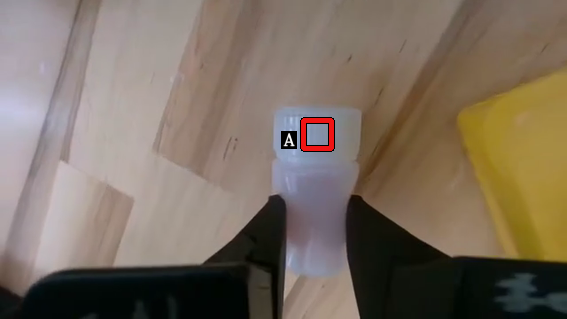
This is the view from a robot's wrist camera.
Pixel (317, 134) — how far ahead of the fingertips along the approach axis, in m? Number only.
0.005
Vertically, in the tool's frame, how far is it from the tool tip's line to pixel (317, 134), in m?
up: 0.029
